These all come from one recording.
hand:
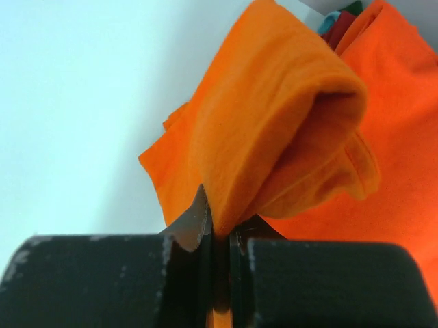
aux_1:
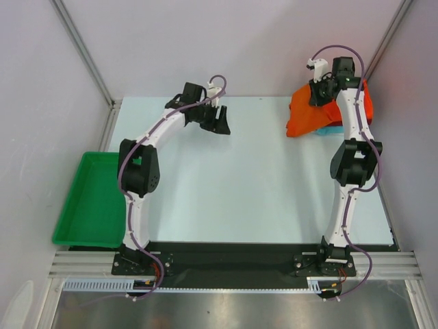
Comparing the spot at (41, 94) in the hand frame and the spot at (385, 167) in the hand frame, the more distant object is the spot at (41, 94) in the hand frame.
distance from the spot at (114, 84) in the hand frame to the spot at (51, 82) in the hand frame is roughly 0.071 m
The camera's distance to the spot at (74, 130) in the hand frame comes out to 0.317 m.
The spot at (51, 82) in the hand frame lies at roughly 0.311 m from the camera.
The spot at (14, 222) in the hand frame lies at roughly 0.319 m from the camera.
